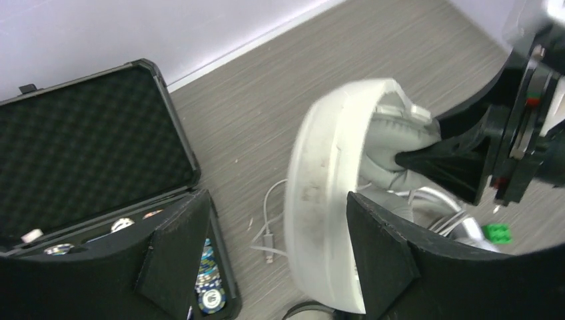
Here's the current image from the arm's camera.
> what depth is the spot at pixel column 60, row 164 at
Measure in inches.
17.5 inches
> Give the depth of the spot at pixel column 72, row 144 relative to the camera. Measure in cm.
44.0 centimetres
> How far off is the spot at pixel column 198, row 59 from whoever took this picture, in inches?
24.6 inches
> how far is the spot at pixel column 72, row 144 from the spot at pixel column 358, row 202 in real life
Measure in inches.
18.9 inches
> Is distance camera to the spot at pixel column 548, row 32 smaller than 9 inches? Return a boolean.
true
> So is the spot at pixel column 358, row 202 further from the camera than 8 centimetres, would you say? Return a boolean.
true
